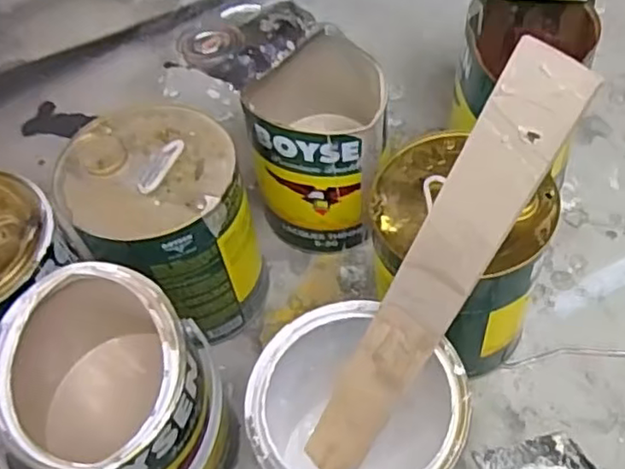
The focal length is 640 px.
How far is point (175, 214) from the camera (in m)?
0.604
